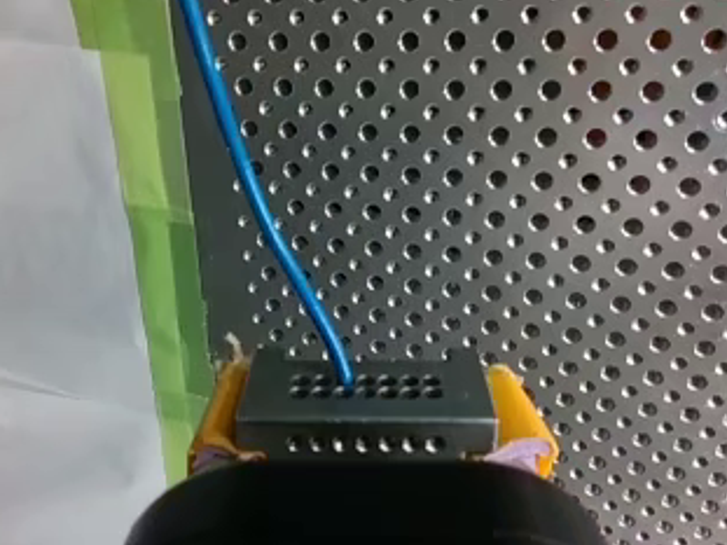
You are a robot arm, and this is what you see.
Out of the perforated table at 618,223 and the spot at 29,143, closest to the camera is the perforated table at 618,223.
The spot at 281,228 is at a depth of 0.368 metres.
The z-distance from the camera to the spot at 396,251 is 0.356 metres.
Looking through the camera, the spot at 132,263 is about 0.407 metres away.
The picture puts the spot at 702,401 at a depth of 0.352 metres.
Looking through the camera, the spot at 725,513 is about 0.380 metres away.
The spot at 697,419 sits 0.358 metres from the camera.
Measured in 3D, the distance from the perforated table at 618,223 to the spot at 396,251 is 0.105 metres.
